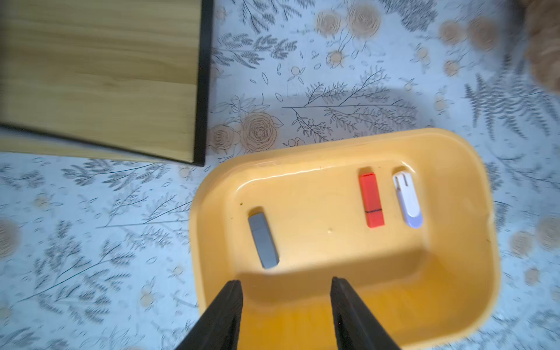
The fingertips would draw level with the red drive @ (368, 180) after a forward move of 12.3 cm.
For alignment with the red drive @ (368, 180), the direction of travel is right.
